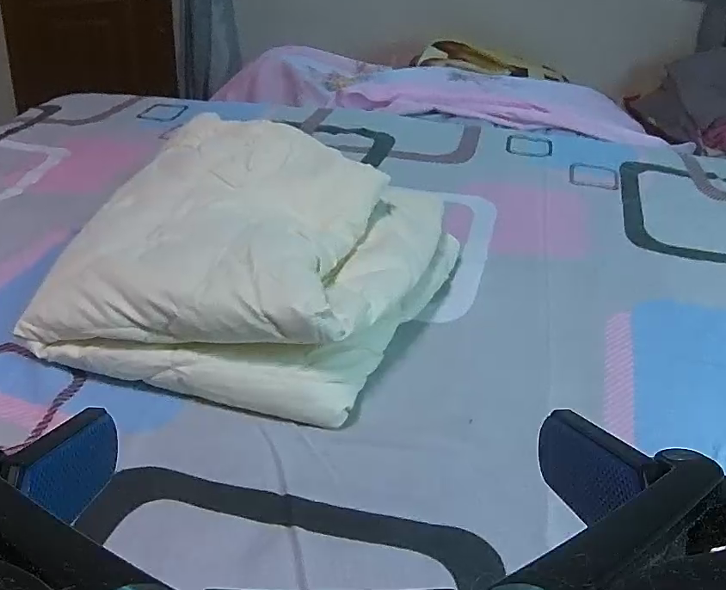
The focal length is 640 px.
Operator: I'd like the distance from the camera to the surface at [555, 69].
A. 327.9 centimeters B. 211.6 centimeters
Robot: B. 211.6 centimeters
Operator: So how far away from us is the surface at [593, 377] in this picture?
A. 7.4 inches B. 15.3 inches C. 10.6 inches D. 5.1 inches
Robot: B. 15.3 inches
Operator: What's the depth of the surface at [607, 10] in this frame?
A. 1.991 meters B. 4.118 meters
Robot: A. 1.991 meters
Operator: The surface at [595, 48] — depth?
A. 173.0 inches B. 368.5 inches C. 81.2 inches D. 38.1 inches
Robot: C. 81.2 inches
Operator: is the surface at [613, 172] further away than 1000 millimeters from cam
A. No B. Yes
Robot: A. No
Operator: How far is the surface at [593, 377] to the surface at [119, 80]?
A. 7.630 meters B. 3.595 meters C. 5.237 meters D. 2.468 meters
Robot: D. 2.468 meters
